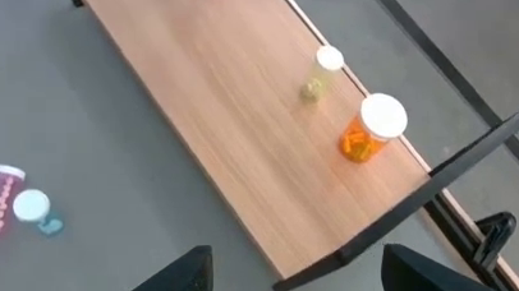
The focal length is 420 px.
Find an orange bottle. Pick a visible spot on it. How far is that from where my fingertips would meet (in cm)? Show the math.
Where the fingertips would meet: at (308, 268), depth ≈ 10.9 cm
Orange bottle: at (377, 126), depth ≈ 36.6 cm
Ahead = object depth − fingertip depth = 36.6 − 10.9 = 25.7 cm
Right of the fingertips ≈ 8.5 cm
Down from the fingertips ≈ -8.0 cm
Straight-line distance = √(ahead² + right² + down²) = √(25.7² + 8.5² + (-8.0)²) = 28.2 cm
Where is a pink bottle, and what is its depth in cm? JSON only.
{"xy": [8, 175], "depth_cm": 38.5}
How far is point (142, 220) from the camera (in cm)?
40.9
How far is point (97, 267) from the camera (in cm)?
38.7
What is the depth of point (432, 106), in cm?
156.5
